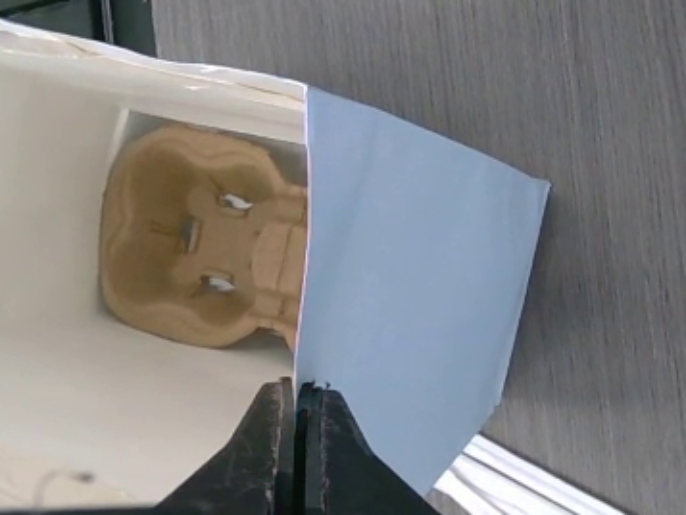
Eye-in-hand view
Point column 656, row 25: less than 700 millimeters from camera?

Yes

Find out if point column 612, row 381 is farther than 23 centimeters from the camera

Yes

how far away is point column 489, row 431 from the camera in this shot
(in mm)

~387 millimeters

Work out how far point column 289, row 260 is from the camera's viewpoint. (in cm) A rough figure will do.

~36 centimeters

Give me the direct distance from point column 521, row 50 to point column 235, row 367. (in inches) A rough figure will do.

~8 inches

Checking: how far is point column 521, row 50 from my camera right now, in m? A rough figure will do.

~0.38 meters

